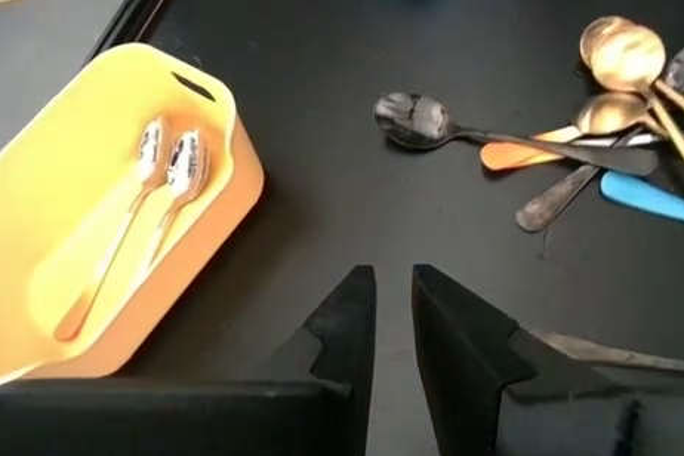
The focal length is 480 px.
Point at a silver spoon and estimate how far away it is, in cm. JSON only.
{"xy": [416, 122], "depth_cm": 30.7}
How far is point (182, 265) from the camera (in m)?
0.28
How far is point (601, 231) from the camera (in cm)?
25.5
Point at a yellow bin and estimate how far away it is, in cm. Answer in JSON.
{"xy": [8, 249], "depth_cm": 33.4}
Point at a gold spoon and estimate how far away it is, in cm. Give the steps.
Location: (156, 136)
Edge pixels: (72, 337), (169, 123)
Size in pixels = √((169 − 72)² + (337 − 123)²) = 235 px
Physical size ≈ 16.2 cm
Depth = focal length × physical size / size in pixels = 480 × 16.2 / 235 = 33.1 cm
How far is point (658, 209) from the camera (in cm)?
25.1
